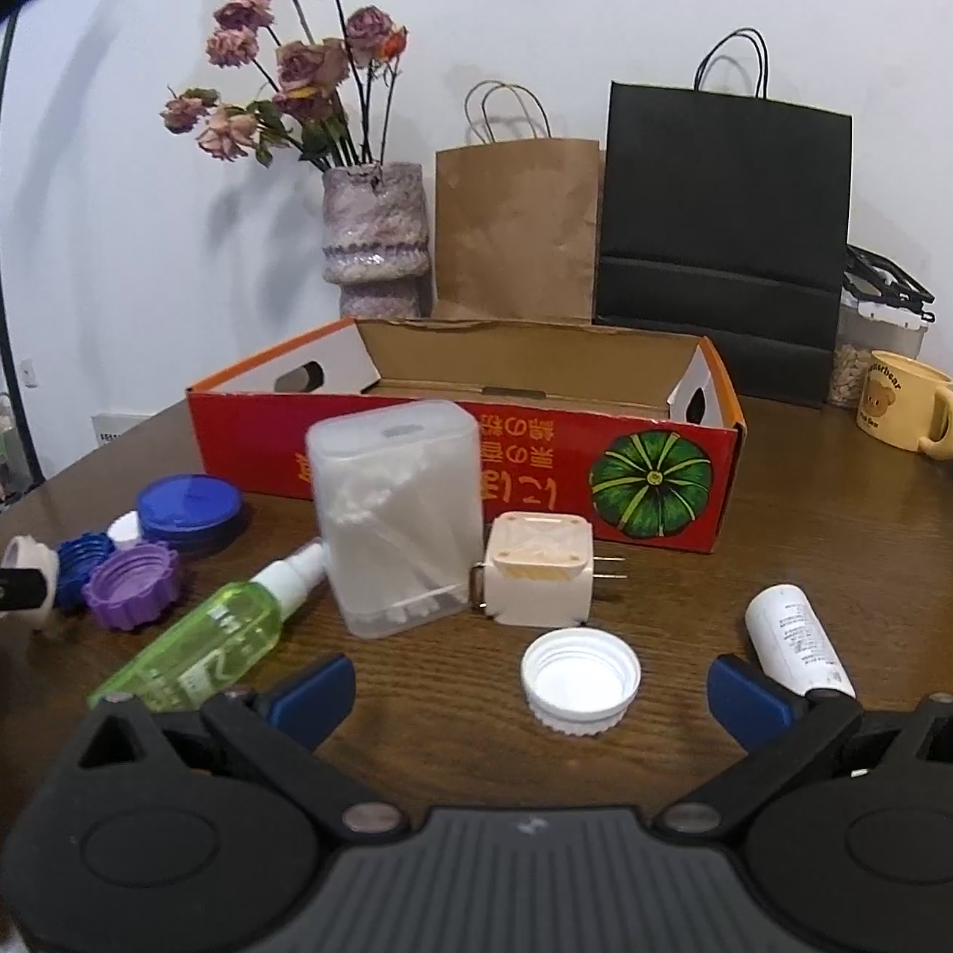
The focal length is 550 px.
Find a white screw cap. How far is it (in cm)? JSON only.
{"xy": [579, 682], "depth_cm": 17.8}
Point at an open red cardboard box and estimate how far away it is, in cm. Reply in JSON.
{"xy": [525, 460], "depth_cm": 26.3}
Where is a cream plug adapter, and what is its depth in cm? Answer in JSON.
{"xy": [536, 578], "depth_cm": 21.1}
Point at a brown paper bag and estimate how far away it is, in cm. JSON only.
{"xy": [518, 227], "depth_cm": 54.6}
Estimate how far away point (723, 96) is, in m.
0.388
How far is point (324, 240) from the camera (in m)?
0.552
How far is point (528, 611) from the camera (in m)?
0.220
